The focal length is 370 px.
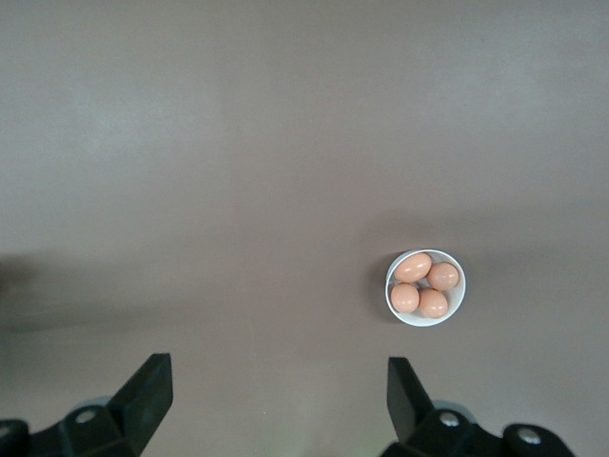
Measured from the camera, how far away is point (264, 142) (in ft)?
1.744

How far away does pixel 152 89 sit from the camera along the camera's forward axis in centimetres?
51.3

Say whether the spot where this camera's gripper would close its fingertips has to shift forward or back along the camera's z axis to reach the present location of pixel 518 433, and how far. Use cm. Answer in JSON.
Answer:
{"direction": "back", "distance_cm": 6.8}

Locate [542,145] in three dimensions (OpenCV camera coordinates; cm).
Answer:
(35.0, -12.6, 54.2)

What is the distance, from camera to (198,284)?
574 mm

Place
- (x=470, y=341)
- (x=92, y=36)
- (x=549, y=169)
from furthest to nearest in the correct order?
(x=470, y=341), (x=549, y=169), (x=92, y=36)

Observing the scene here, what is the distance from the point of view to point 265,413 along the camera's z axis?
62.3cm

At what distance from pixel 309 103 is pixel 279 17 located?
11.9 centimetres

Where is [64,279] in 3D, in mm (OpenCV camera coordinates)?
(-377, 77, 567)

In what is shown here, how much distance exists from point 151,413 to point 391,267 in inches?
18.02

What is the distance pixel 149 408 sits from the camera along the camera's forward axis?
5.04 inches

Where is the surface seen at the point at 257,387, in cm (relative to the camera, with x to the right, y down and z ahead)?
(-8.3, 26.2, 61.2)

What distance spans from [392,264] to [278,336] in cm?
21.6

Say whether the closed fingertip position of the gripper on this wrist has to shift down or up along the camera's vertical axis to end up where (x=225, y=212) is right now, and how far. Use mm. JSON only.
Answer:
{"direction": "up", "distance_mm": 85}

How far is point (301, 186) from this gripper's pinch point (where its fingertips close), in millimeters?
402

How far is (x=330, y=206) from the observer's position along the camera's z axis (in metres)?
0.554

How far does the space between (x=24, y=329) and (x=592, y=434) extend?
0.976 metres

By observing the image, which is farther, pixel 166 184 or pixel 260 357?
pixel 260 357

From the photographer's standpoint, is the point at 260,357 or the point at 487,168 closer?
the point at 487,168

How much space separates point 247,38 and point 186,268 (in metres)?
0.344

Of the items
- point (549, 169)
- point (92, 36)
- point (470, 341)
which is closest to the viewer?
point (92, 36)

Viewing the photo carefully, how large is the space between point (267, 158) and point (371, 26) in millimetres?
231

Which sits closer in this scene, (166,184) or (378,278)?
(166,184)

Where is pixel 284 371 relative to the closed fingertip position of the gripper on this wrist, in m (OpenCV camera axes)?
(-0.027, 0.175, 0.444)

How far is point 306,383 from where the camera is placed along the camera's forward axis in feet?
2.012

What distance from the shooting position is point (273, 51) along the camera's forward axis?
507 mm

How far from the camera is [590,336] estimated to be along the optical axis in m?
0.607
